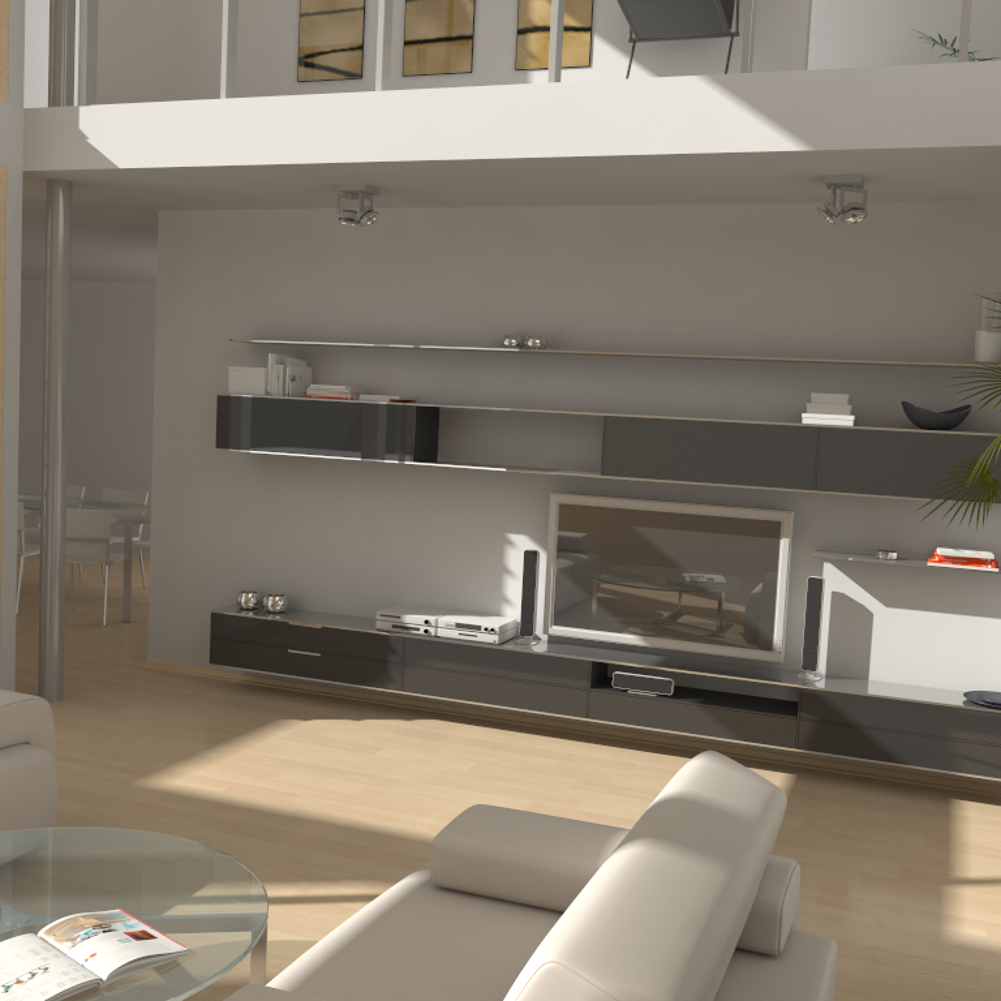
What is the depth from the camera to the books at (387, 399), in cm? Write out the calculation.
Opposite edges: (359, 398), (415, 401)
Actual size across the line of sight ≈ 30.0 cm
Size in the image = sqrt((415 - 359)^2 + (401 - 398)^2) = 56 px
Focal length ≈ 1160 px
Depth = focal length * actual size / size in the image = 1160 * 30.0 / 56 = 621.4 cm
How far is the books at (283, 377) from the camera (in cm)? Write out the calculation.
Opposite edges: (281, 354), (281, 397)
Actual size across the line of sight ≈ 23.5 cm
Size in the image = 397 - 354 = 43 px
Depth = focal length * actual size / size in the image = 1160 * 23.5 / 43 = 634.0 cm
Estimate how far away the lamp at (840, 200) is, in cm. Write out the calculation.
Opposite edges: (817, 208), (866, 208)
Actual size across the line of sight ≈ 20.5 cm
Size in the image = 866 - 817 = 49 px
Depth = focal length * actual size / size in the image = 1160 * 20.5 / 49 = 485.3 cm
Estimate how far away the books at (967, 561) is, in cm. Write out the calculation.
Opposite edges: (928, 560), (998, 564)
Actual size across the line of sight ≈ 31.6 cm
Size in the image = sqrt((998 - 928)^2 + (564 - 560)^2) = 70 px
Depth = focal length * actual size / size in the image = 1160 * 31.6 / 70 = 523.7 cm
